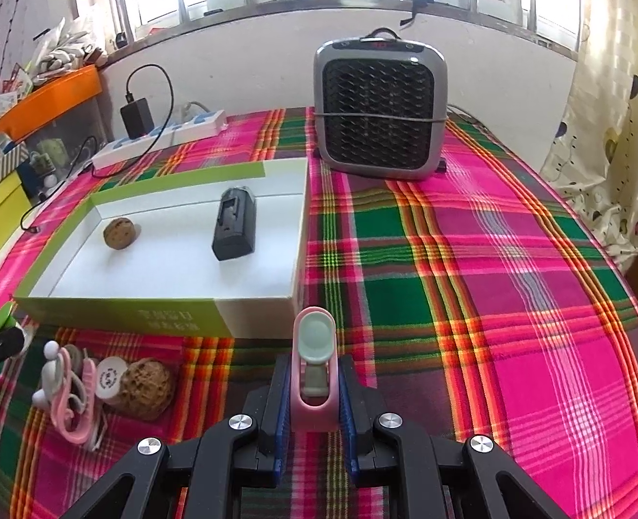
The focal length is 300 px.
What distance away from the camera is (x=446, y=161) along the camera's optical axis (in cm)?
30.8

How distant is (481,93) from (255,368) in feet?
2.038

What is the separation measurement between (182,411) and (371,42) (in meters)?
0.289

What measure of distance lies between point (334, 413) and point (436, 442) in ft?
0.131

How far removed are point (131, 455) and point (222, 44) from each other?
2.061 ft

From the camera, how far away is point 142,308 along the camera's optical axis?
139mm

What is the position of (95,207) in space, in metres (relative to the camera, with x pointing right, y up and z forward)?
(-0.242, 0.063, 0.256)

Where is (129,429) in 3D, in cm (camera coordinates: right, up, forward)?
(-10.1, -8.8, 11.6)

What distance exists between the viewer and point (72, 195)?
35.2cm

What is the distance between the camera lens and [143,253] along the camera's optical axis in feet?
0.715

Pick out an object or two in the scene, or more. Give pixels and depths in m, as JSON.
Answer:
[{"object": "pink clip", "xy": [314, 352], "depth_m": 0.108}, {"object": "grey fan heater", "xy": [381, 113], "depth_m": 0.228}]

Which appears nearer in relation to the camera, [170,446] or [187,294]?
[170,446]

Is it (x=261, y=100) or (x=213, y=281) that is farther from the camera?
(x=261, y=100)

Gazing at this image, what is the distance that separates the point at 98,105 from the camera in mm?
502

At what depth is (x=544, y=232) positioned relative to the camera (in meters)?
0.213

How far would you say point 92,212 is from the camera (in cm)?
25.3

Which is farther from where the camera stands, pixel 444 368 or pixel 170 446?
pixel 444 368

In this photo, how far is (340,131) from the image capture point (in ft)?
0.815
